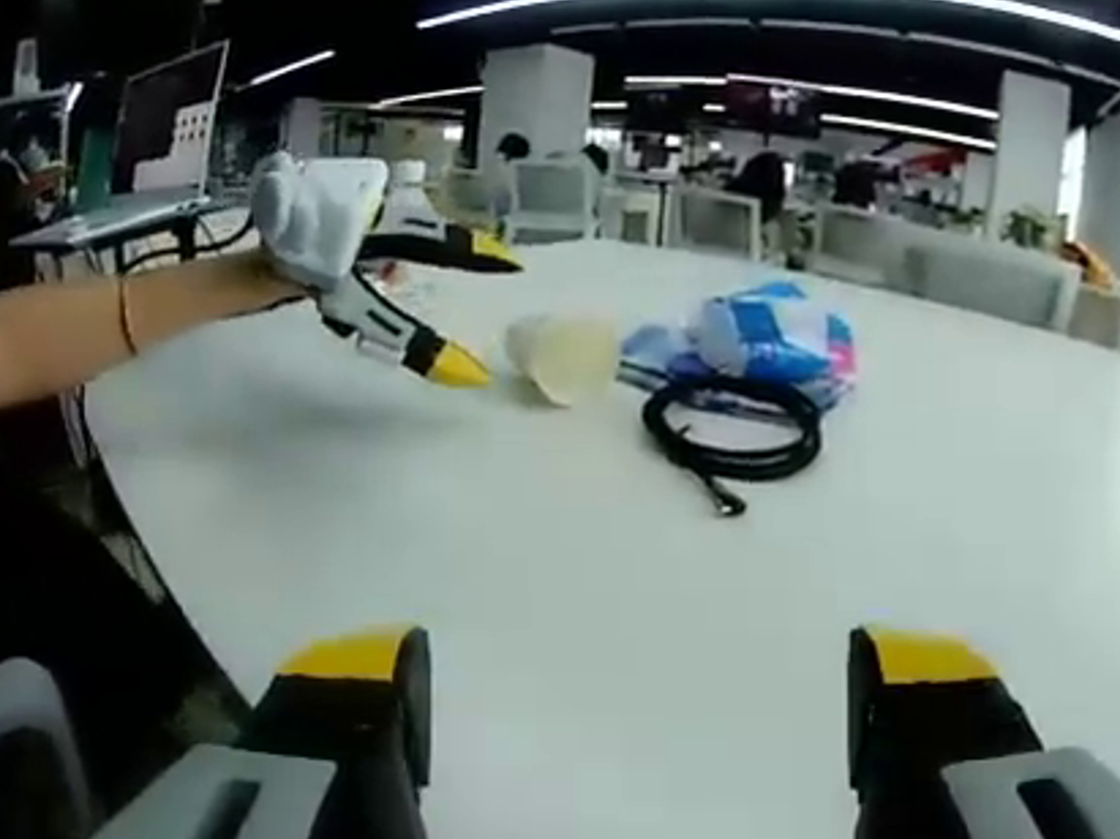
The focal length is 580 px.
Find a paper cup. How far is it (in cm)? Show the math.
Pixel: (565, 355)
Opposite edges: (510, 360), (617, 360)
Span in pixels = 617 − 510 = 107 px
Actual span ≈ 8.5 cm
Distance from the camera = focal length × actual span ÷ span in pixels = 580 × 8.5 ÷ 107 = 46.1 cm
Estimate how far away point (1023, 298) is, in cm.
105.0
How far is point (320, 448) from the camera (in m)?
0.346
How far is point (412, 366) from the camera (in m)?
0.360
